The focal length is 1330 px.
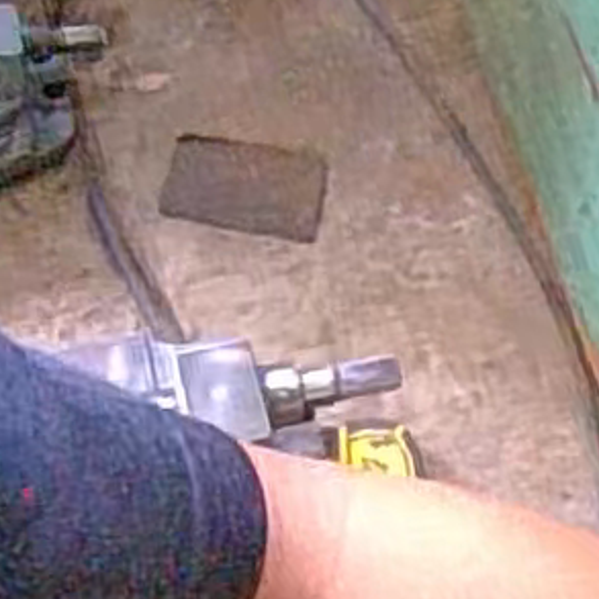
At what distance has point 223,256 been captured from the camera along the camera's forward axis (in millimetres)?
989

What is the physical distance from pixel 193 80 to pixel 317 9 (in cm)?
12.5

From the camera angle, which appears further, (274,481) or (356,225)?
(356,225)

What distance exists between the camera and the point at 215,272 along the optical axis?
98.0cm

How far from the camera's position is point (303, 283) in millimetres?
987

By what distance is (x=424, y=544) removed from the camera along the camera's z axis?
13.37 inches

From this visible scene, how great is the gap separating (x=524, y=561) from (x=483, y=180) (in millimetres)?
723

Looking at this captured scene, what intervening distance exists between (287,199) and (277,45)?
0.458 feet

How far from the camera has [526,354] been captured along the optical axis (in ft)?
3.196

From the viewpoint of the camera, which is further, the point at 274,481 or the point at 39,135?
the point at 39,135

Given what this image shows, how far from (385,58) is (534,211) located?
0.185 metres

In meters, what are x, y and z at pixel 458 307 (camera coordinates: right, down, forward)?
(0.116, 0.005, 0.987)

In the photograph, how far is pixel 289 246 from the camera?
0.998 metres

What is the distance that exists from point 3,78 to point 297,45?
0.847ft

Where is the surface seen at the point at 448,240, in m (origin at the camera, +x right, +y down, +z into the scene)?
(0.112, -0.045, 1.011)

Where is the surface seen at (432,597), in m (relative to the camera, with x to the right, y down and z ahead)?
(0.032, 0.071, 0.331)

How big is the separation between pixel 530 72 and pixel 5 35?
1.281ft

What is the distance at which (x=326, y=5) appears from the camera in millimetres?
1082

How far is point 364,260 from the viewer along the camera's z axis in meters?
0.999

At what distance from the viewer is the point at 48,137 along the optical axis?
37.47 inches

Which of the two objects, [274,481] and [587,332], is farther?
[587,332]
